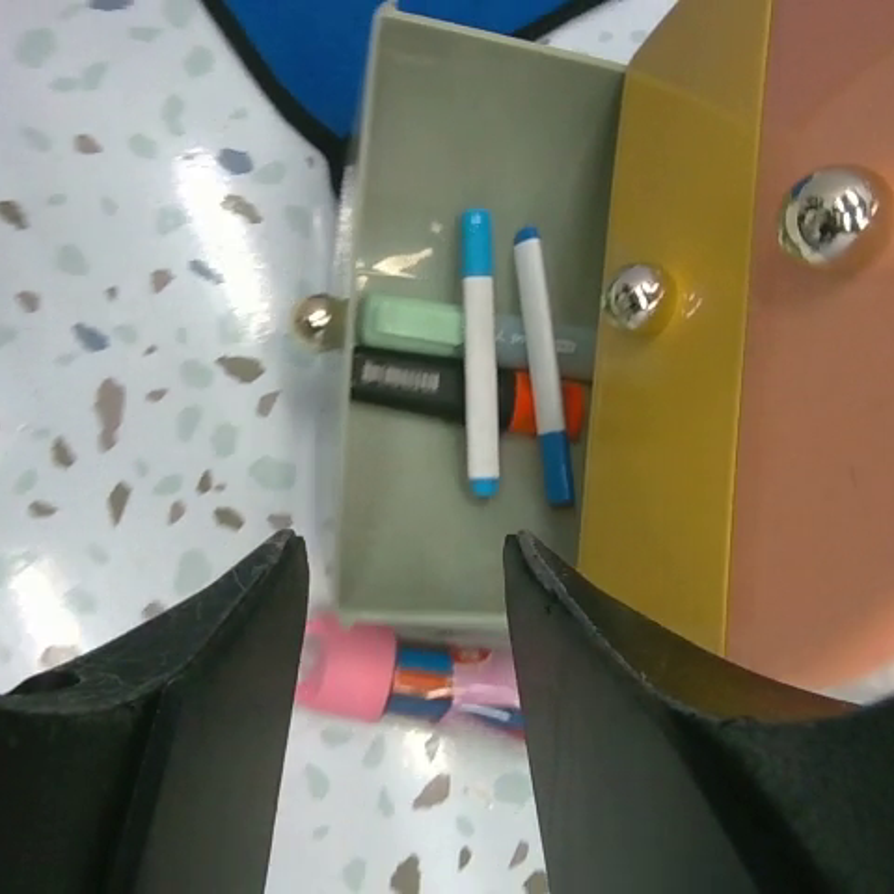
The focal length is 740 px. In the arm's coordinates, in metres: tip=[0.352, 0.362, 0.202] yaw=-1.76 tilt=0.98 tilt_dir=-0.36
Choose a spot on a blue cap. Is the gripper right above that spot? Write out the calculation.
Blue cap: at (475, 222)
Spot straight below the gripper: (329, 535)
Offset right in the picture ≈ 0.067 m
Offset up in the picture ≈ 0.133 m
Picture right, in the arm's axes = (cos(yaw), sin(yaw)) = (cos(-1.76), sin(-1.76)) = (-0.188, -0.982)
Picture up, in the arm's axes = (-sin(yaw), cos(yaw)) = (0.982, -0.188)
Move = offset right × picture right + offset up × picture up = 0.067 × (-0.188, -0.982) + 0.133 × (0.982, -0.188) = (0.118, -0.091) m
Target = tip + move = (0.352, 0.362) + (0.118, -0.091) = (0.470, 0.271) m
Distance to move = √(0.118² + (-0.091)²) = 0.149 m
Lined up (within 0.02 m)? 0.149 ≥ 0.02, so no
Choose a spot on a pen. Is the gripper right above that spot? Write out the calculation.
Pen: at (529, 252)
Spot straight below the gripper: (329, 535)
Offset right in the picture ≈ 0.092 m
Offset up in the picture ≈ 0.122 m
Picture right, in the arm's axes = (cos(yaw), sin(yaw)) = (cos(-1.76), sin(-1.76)) = (-0.188, -0.982)
Picture up, in the arm's axes = (-sin(yaw), cos(yaw)) = (0.982, -0.188)
Move = offset right × picture right + offset up × picture up = 0.092 × (-0.188, -0.982) + 0.122 × (0.982, -0.188) = (0.103, -0.113) m
Target = tip + move = (0.352, 0.362) + (0.103, -0.113) = (0.455, 0.249) m
Distance to move = √(0.103² + (-0.113)²) = 0.153 m
Lined up (within 0.02 m)? 0.153 ≥ 0.02, so no
